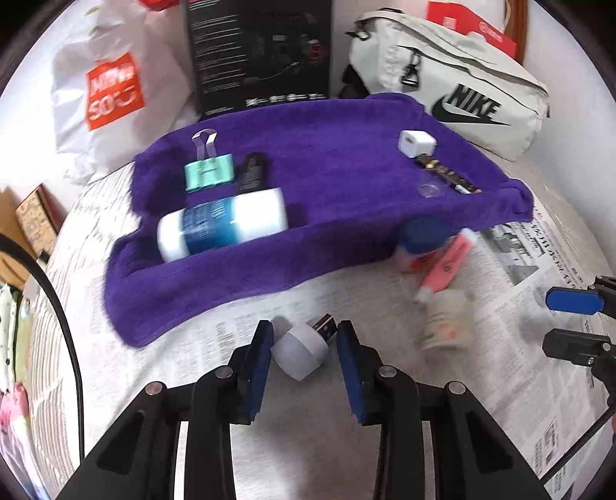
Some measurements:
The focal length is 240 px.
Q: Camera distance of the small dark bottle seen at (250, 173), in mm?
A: ~184 millimeters
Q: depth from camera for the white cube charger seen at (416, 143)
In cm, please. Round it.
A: ~20 centimeters
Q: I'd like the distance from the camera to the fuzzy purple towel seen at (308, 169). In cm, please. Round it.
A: ~20 centimeters
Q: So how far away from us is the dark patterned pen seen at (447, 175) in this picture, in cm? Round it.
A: ~19 centimeters
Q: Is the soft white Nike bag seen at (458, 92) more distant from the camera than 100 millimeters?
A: yes
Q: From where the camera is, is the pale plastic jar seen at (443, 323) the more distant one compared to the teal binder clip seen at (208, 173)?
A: no
